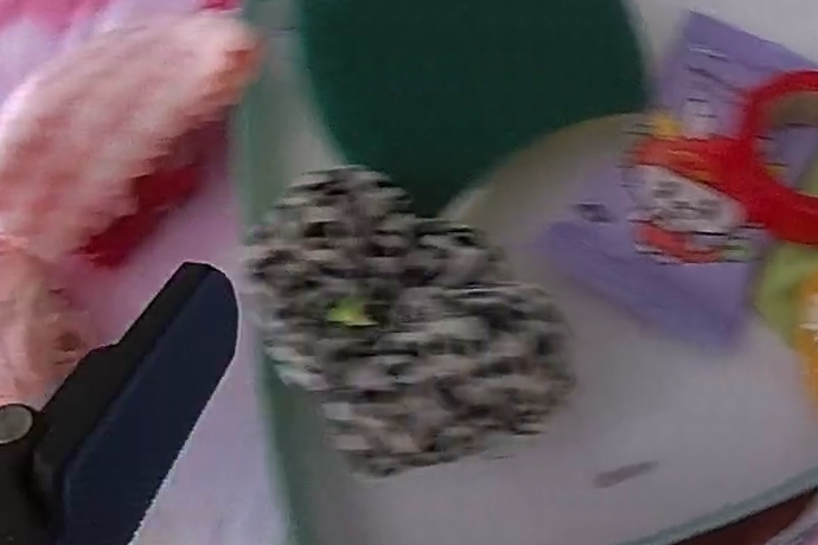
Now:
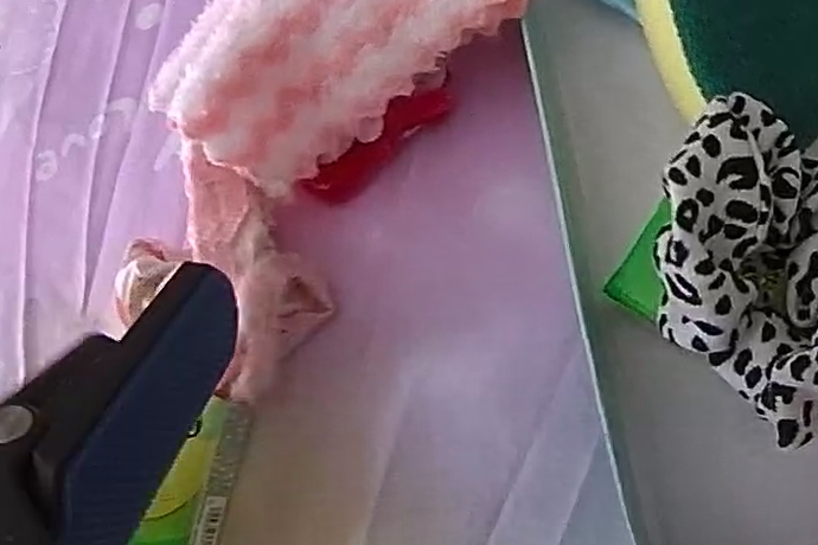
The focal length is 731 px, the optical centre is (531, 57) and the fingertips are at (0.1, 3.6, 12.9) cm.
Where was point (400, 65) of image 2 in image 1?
[132, 151]
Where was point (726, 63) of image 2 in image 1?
[353, 138]
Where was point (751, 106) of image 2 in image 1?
[358, 175]
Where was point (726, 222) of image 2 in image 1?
[309, 277]
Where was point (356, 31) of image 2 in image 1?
[99, 124]
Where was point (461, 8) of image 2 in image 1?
[179, 100]
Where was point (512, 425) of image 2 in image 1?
[233, 454]
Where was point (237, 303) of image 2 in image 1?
[10, 353]
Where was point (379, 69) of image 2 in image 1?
[117, 155]
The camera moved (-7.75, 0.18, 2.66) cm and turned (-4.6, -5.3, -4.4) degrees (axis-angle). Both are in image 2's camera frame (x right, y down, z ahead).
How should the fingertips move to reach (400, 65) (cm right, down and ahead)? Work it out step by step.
In image 1: (132, 151)
Lens distortion: too large to triangulate
Depth: about 20.6 cm
Right of the camera = (x - centre x) * depth / focal length = (400 - 531) * 20.6 / 731 = -3.7 cm
Down from the camera = (y - centre y) * depth / focal length = (65 - 57) * 20.6 / 731 = 0.2 cm
From the fingertips = (right, down, depth) - fingertips = (-3.7, 0.2, 20.6) - (0.1, 3.6, 12.9) = (-3.8, -3.4, 7.7) cm
Between the fingers? no
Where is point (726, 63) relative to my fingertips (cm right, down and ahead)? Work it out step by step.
In image 1: (353, 138)
Lens distortion: small
Corrected for the turn = (353, 138) rotated by (4.6, 5.3, 4.4) degrees = (421, 67)
Disparity in x = 421 - 726 = -305 px
Pixels from centre = 421 - 531 = -110 px
Depth = (focal length * move right - pixels from centre * move ahead) / disparity = (731 * (-7.75) - (-110) * 2.66) / (-305) = (-5665.25 - (-292.6)) / (-305) = -5372.65 / (-305) = 17.6 cm
Right of the camera = (x - centre x) * depth / focal length = (726 - 531) * 17.6 / 731 = 4.7 cm
Down from the camera = (y - centre y) * depth / focal length = (63 - 57) * 17.6 / 731 = 0.1 cm
From the fingertips = (right, down, depth) - fingertips = (4.7, 0.1, 17.6) - (0.1, 3.6, 12.9) = (4.6, -3.5, 4.7) cm
Between the fingers? no
